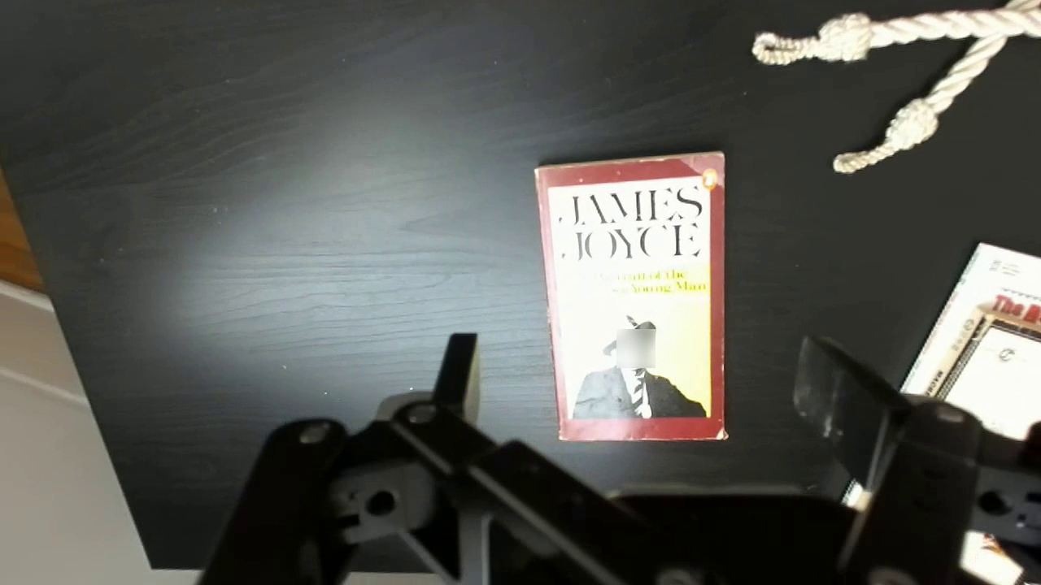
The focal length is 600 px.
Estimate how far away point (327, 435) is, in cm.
10.6
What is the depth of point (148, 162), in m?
0.39
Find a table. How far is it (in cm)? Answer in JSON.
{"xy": [285, 244], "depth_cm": 39.5}
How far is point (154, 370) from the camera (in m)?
0.44
